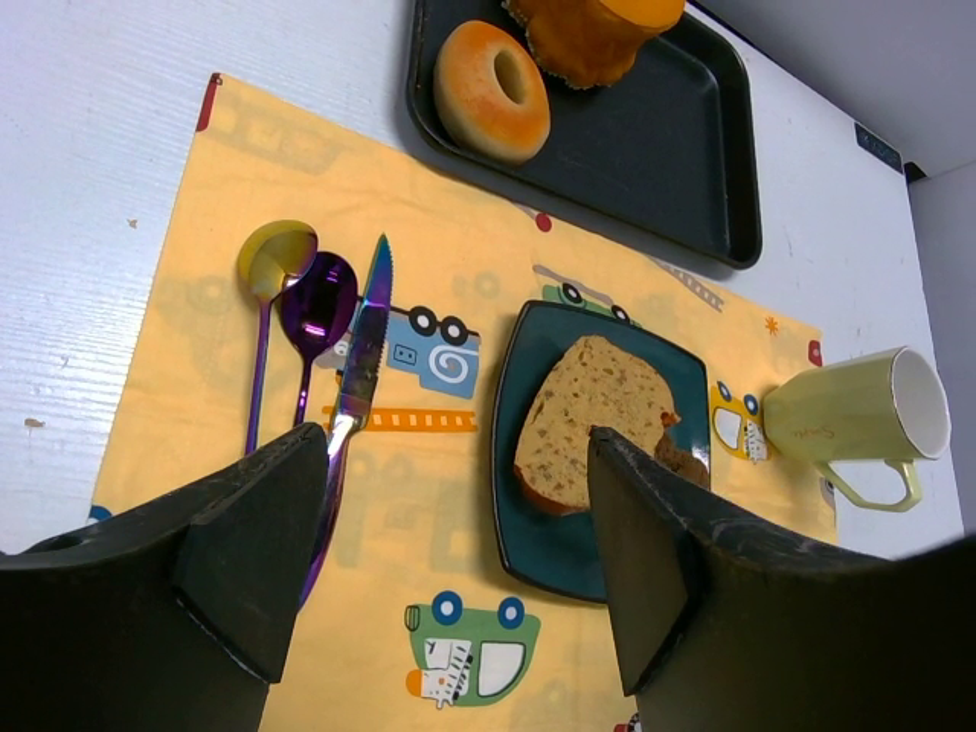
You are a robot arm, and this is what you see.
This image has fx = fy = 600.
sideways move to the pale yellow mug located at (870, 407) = right by 11 inches
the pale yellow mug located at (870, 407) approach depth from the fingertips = 7 inches
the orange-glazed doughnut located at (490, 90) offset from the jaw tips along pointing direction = 12 inches
